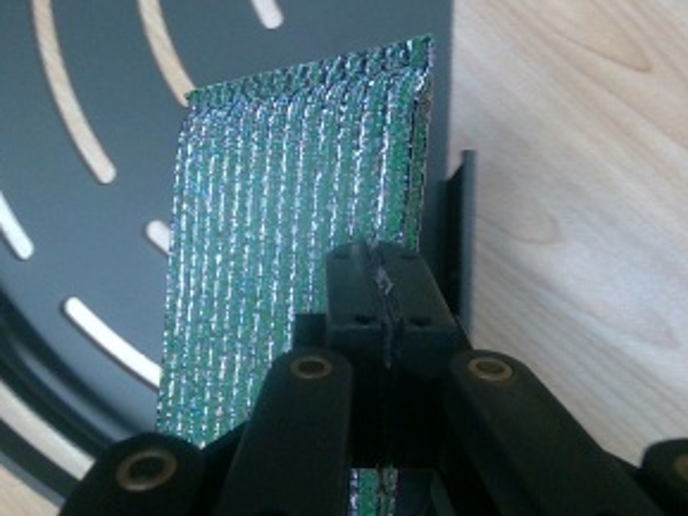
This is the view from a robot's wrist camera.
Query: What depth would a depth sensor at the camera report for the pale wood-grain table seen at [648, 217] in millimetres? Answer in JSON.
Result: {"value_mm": 176}
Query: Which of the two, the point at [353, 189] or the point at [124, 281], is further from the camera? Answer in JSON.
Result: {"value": "point at [124, 281]"}
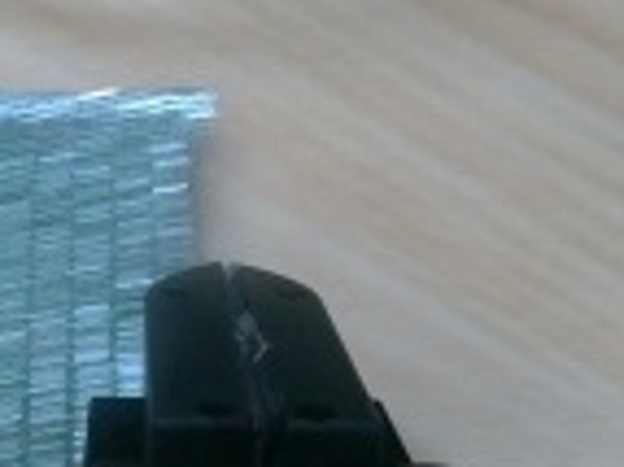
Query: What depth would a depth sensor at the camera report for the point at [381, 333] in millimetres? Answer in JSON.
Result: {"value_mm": 160}
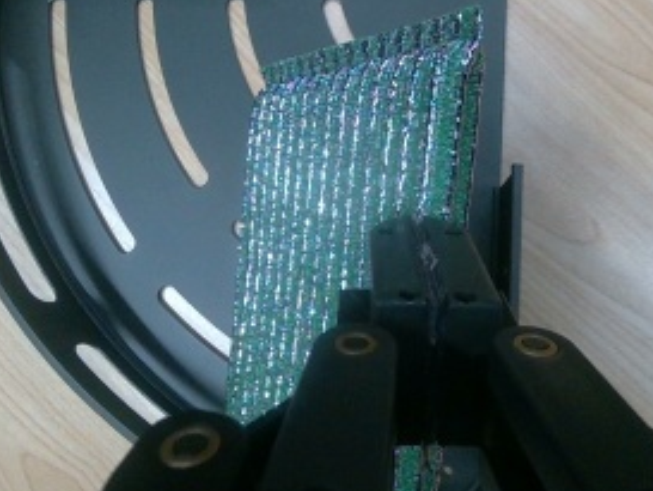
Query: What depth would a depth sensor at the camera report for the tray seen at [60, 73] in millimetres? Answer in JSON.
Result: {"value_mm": 231}
